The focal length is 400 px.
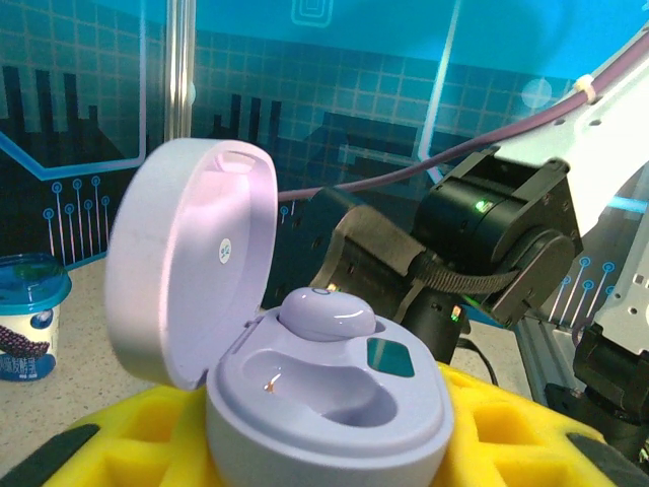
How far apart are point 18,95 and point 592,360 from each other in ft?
2.517

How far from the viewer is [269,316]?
8.4 cm

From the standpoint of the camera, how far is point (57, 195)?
2.032ft

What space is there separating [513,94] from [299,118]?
0.373 m

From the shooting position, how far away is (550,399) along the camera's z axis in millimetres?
495

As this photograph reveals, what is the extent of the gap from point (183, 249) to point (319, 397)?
0.108ft

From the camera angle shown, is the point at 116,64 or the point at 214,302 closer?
the point at 214,302

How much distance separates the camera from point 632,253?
354 mm

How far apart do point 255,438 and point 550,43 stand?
0.736 metres

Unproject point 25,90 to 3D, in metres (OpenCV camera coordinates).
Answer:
(-0.412, -0.210, 0.539)

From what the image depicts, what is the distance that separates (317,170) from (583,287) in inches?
20.40

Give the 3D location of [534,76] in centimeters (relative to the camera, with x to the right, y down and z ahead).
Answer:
(33.4, -26.3, 61.9)

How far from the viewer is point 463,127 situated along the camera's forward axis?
2.199 feet

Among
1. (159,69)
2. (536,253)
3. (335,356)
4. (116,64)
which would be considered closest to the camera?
(335,356)

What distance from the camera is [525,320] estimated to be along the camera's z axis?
0.703 m

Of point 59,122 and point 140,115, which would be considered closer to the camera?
point 59,122

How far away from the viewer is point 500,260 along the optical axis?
0.199 metres

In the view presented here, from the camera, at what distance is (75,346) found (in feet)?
1.519

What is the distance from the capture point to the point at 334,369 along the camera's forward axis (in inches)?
2.62

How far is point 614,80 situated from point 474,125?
17.92 inches

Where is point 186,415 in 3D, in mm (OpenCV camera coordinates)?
(-22, 27, 62)

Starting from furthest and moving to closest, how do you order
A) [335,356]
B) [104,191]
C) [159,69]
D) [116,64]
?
[159,69], [104,191], [116,64], [335,356]

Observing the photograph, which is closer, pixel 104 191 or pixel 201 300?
pixel 201 300
